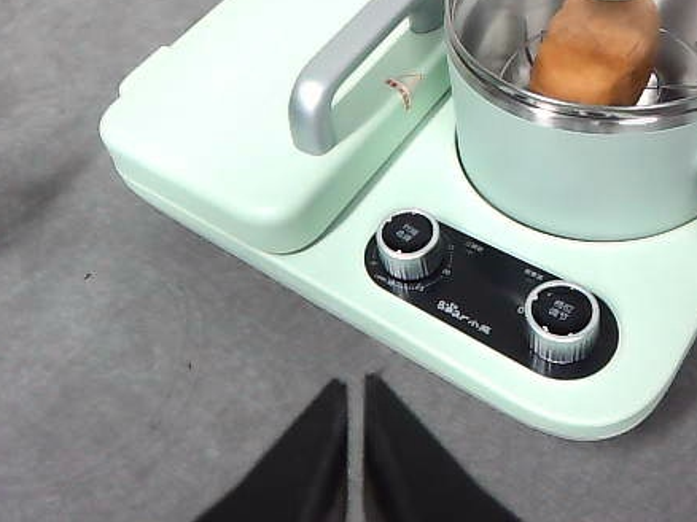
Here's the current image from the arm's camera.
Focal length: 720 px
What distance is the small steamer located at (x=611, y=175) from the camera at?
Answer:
32.2 centimeters
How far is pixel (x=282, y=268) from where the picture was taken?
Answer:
40.0 centimeters
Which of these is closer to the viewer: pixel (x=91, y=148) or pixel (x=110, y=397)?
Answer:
Pixel (x=110, y=397)
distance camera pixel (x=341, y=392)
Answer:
12.3 centimeters
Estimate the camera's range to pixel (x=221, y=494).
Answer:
38.8 centimeters
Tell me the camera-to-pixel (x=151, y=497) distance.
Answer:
39.4 centimeters
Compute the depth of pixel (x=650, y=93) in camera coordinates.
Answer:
36.1 centimeters
